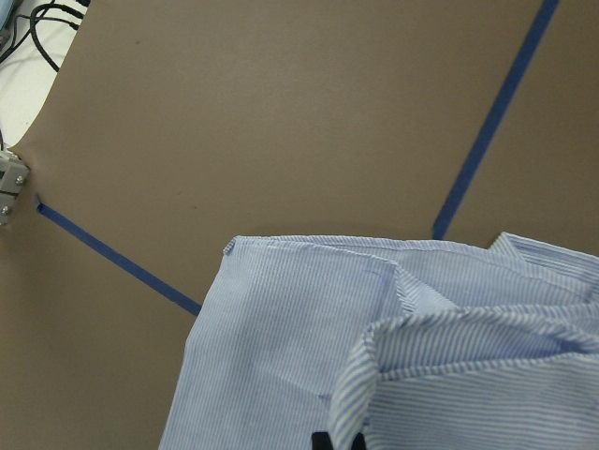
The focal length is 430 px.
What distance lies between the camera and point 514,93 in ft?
0.968

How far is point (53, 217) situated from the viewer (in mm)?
416

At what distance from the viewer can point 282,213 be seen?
0.338 meters

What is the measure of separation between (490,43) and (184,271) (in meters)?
0.290

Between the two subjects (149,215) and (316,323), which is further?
(149,215)

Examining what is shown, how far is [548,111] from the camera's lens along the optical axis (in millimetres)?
287

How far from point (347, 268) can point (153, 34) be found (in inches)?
11.29

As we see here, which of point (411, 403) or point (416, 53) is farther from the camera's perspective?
point (416, 53)

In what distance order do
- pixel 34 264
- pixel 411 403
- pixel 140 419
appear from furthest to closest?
pixel 34 264, pixel 140 419, pixel 411 403

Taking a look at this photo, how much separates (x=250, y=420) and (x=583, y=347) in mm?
227

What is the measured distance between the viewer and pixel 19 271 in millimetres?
423

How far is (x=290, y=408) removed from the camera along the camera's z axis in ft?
1.035

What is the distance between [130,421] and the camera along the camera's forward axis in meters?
0.362

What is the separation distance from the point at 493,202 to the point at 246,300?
192mm

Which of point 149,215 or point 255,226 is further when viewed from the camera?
point 149,215

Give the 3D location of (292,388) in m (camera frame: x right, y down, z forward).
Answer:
(-0.006, 0.121, 0.317)

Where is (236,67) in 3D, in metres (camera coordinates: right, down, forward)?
(-0.055, -0.134, 0.371)

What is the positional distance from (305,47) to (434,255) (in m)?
0.194

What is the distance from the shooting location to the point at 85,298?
1.287 ft

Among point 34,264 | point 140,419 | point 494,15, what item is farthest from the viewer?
point 34,264

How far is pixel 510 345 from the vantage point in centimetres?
23.8

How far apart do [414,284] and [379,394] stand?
0.090 metres

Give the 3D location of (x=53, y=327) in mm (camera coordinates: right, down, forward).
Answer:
(-229, 96, 401)
